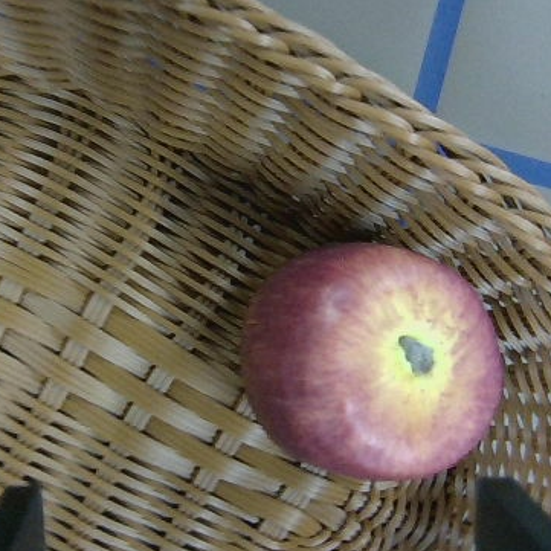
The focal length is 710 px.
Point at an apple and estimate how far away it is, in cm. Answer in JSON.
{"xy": [374, 368], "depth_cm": 20.0}
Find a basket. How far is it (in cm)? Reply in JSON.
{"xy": [22, 151], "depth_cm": 25.1}
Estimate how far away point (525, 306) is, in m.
0.233
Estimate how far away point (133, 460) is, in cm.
26.3
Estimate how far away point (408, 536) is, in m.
0.272
